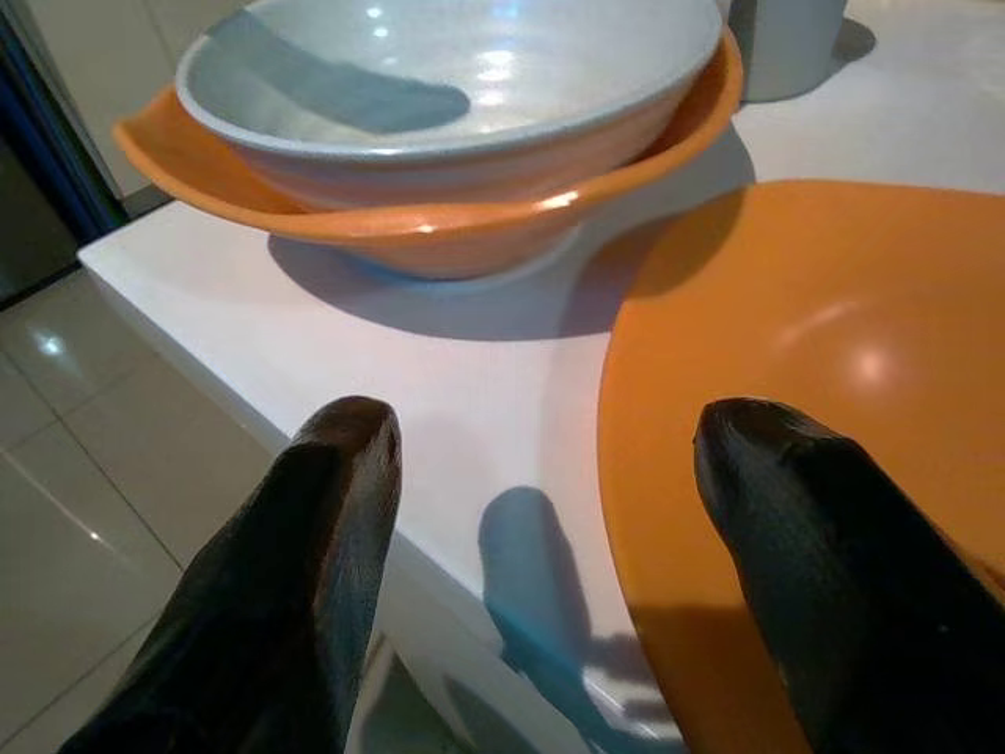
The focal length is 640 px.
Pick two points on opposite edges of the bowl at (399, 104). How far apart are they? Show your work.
Actual size ≈ 13.2 cm
Edge pixels: (182, 104), (677, 104)
Apparent size = 677 − 182 = 495 px
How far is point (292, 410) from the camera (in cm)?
18.9
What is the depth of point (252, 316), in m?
0.222
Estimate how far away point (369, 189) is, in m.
0.141
